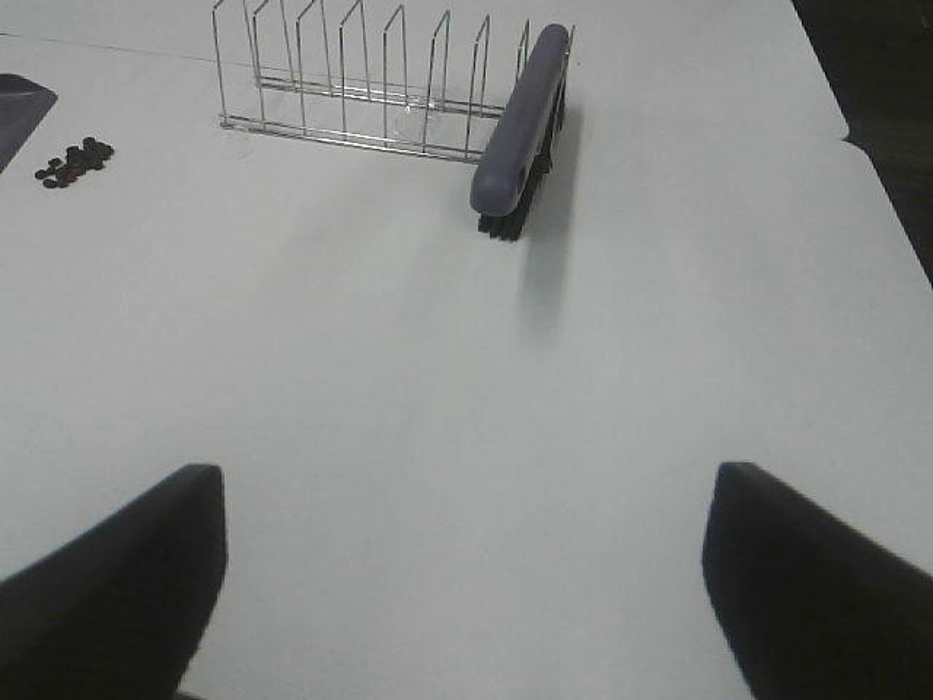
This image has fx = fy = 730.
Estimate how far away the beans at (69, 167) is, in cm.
59.6
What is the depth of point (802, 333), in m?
0.52
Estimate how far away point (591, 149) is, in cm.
66.3
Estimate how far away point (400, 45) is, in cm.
77.6
